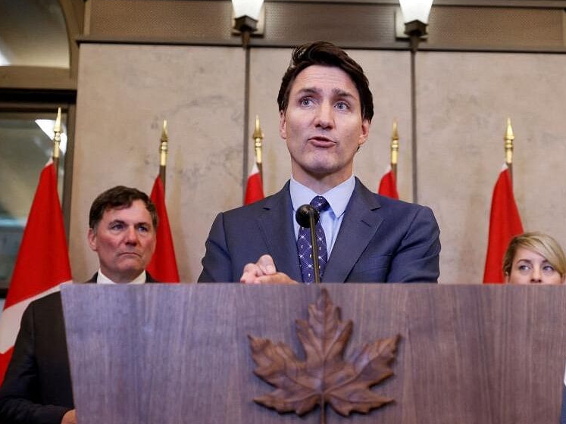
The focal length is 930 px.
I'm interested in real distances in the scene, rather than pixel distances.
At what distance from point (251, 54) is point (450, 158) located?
3.50 ft

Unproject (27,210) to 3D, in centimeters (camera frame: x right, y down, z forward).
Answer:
(-124, -1, 463)

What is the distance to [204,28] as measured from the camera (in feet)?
14.9

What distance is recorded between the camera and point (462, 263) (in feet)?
13.9

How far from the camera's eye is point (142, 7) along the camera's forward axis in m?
4.59

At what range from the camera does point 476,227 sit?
4.29 metres

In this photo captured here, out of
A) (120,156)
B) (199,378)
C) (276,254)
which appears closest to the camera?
(199,378)

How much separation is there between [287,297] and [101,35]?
3426 mm

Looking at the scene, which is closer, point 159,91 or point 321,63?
point 321,63

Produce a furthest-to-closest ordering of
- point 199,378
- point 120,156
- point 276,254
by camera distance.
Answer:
point 120,156 → point 276,254 → point 199,378

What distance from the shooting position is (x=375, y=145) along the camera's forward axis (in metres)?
4.36

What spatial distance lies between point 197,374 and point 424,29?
3270 mm

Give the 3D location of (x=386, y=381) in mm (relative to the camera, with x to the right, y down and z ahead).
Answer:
(146, 240, 1317)

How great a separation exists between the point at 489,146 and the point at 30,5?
2.47 meters

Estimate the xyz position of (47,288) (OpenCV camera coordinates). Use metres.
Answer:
(-0.99, 0.32, 3.97)

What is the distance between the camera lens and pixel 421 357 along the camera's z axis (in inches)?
52.2

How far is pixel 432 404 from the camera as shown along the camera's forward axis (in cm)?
132

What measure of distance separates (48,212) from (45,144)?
28.4 inches

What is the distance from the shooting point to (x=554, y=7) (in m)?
4.63

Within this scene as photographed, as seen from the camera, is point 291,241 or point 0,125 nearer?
point 291,241

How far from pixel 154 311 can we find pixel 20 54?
3791mm

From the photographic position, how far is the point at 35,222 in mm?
4054
